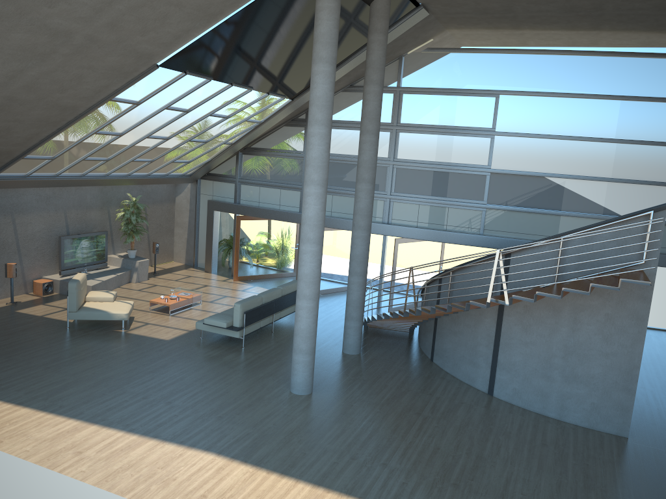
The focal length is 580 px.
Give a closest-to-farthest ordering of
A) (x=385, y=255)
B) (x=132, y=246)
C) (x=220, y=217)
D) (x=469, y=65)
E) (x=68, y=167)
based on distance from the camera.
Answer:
1. (x=68, y=167)
2. (x=469, y=65)
3. (x=385, y=255)
4. (x=132, y=246)
5. (x=220, y=217)

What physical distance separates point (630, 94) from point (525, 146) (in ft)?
8.24

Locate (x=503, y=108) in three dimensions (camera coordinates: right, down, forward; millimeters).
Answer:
(4085, -3397, 13852)

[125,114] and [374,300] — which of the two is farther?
[374,300]

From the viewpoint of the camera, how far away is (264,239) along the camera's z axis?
693 inches

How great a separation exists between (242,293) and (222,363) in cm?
531

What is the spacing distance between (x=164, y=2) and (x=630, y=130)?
10530 mm

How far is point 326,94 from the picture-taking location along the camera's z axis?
8.77 m

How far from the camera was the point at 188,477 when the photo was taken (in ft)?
22.8

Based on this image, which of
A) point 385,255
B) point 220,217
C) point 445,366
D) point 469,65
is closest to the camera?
point 445,366

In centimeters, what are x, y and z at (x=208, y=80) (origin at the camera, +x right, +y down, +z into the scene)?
(-242, -329, 1119)

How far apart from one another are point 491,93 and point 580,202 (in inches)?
132

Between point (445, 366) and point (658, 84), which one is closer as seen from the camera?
point (445, 366)

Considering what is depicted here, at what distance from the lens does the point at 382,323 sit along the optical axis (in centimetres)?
1224

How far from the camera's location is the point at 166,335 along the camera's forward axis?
12.0 metres

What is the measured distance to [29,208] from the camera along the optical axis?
552 inches

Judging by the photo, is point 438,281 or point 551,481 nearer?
point 551,481

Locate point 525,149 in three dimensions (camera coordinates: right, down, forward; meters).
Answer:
(4.61, -2.39, 13.83)

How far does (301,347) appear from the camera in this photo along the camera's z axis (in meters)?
9.42

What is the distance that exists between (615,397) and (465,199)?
6625mm

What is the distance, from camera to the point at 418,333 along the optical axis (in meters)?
13.2

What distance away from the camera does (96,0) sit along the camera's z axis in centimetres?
749

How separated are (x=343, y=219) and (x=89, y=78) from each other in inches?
300
